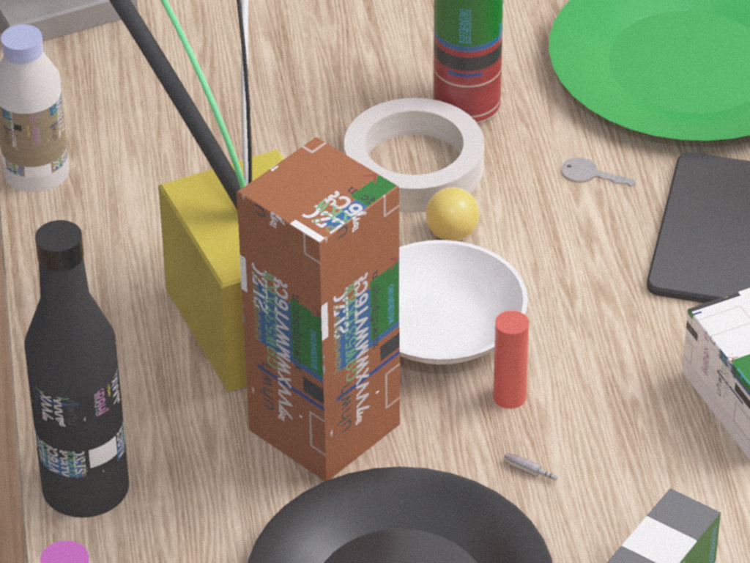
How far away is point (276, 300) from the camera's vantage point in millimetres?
1972

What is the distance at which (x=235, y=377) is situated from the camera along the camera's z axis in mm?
2107

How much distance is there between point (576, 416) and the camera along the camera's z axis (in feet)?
6.877

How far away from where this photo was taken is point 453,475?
2.029m

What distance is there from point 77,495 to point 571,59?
594 millimetres

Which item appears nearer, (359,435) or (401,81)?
(359,435)

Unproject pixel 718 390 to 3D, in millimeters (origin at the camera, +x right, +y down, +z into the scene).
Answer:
(239, 76, 2075)

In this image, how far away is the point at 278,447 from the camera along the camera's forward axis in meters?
2.071

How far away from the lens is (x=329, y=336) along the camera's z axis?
196.2cm

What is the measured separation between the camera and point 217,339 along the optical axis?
209.8 centimetres

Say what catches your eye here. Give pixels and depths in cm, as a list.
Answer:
- ball (452,214): 220.3 cm
- bowl (453,300): 217.8 cm

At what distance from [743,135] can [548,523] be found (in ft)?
1.376

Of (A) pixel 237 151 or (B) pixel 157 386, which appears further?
(A) pixel 237 151

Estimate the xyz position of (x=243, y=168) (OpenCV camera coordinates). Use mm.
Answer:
(-93, -80, 2103)

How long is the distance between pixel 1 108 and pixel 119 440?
0.344 metres

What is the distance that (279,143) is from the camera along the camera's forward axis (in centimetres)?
231.5

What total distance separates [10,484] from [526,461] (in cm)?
101.3

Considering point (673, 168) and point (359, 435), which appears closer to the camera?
point (359, 435)
